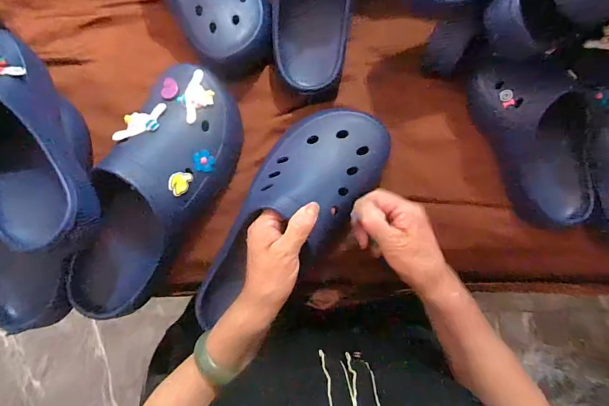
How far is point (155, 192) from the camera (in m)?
0.374
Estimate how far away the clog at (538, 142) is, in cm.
45.3
